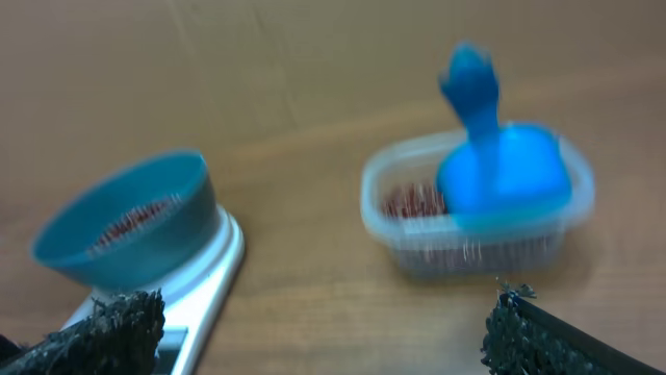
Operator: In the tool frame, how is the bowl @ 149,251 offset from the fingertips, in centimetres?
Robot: left: 15.0 centimetres / down: 9.3 centimetres / forward: 15.7 centimetres
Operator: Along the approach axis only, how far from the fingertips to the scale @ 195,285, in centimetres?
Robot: 17.1 centimetres
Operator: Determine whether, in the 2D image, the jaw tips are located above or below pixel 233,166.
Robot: below
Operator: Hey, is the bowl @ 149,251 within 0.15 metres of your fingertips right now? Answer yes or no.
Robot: no
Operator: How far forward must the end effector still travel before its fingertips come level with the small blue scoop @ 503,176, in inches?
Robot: 5.0 inches
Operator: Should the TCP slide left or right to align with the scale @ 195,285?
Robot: left
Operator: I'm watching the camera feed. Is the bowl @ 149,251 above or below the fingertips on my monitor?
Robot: above
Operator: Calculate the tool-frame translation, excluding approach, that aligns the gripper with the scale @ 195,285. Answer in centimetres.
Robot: left: 12.6 centimetres / down: 14.1 centimetres
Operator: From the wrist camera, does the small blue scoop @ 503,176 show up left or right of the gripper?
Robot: right
